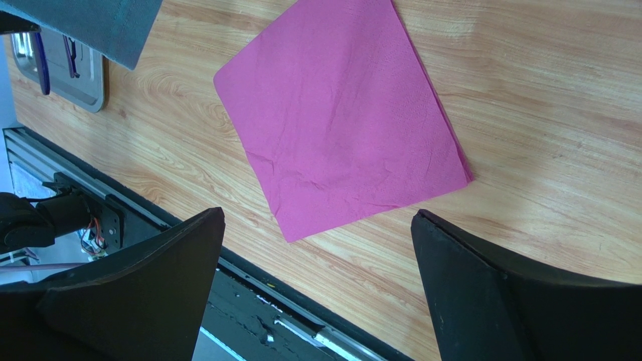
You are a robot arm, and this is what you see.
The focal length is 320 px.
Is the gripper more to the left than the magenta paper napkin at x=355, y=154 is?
yes

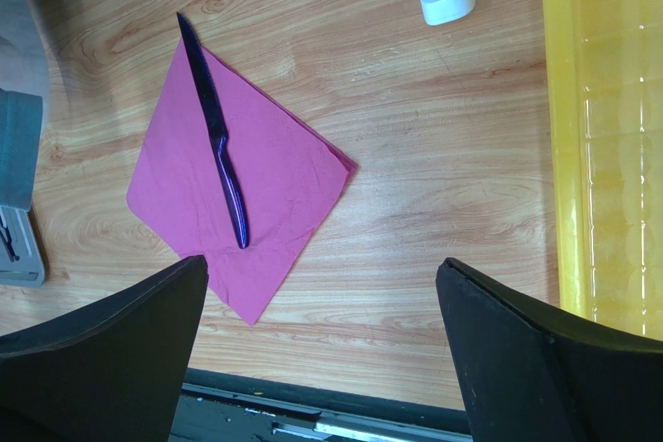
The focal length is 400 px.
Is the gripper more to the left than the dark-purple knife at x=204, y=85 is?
no

